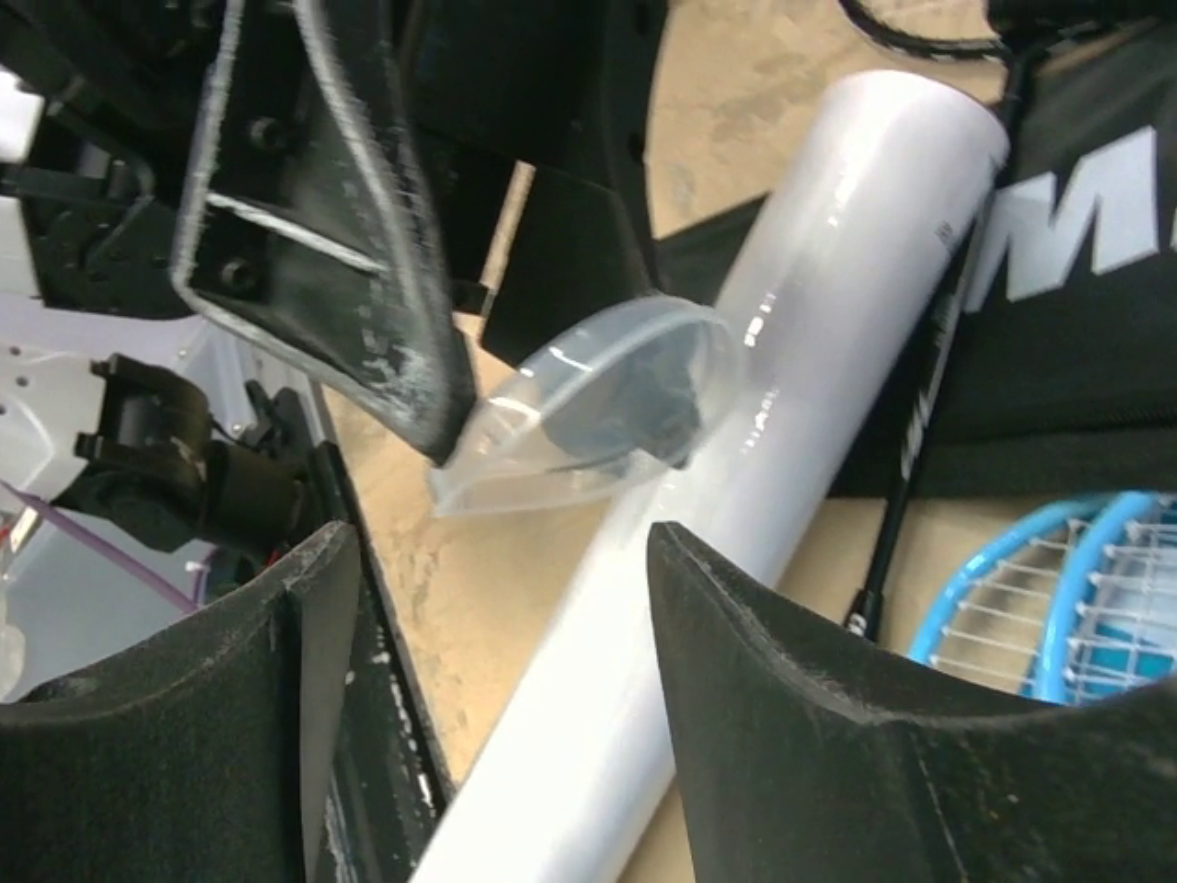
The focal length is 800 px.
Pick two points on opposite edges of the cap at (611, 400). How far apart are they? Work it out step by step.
Real size ≈ 5.7 cm
Edges: (433, 472), (732, 352)
Apparent size = √((732 - 433)² + (472 - 352)²) = 322 px
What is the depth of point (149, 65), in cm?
22.9
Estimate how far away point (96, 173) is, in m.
0.261
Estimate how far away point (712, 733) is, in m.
0.101
